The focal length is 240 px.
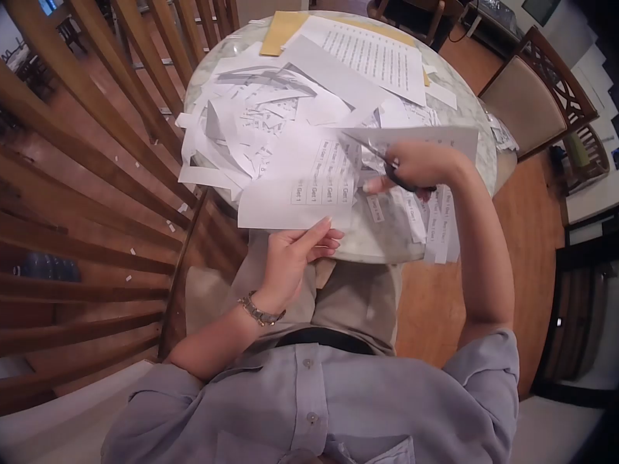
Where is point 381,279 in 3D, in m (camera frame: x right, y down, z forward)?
(0.130, 0.086, 0.412)

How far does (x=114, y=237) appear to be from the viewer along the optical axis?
3.222 ft

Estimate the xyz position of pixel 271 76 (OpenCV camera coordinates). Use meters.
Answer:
(-0.063, -0.282, 0.361)

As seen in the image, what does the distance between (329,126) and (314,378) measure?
1.150 feet

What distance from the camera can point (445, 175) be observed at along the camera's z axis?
0.194 metres

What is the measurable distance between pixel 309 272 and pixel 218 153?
275 millimetres

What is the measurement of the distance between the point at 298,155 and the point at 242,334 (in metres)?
0.251

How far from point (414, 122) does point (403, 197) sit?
0.524 ft

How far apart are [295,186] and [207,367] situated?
244mm

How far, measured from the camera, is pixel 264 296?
0.808 ft

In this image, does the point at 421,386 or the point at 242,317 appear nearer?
the point at 421,386

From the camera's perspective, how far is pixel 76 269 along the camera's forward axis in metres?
0.891

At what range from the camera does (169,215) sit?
771mm

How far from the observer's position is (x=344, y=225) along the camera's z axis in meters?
0.264

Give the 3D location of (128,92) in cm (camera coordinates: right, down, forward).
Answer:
(-42.6, -34.0, 37.2)

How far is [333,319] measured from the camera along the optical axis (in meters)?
0.418

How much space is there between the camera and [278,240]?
26.2 cm

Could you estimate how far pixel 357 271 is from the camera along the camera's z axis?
428 millimetres

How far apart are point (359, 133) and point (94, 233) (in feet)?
4.953
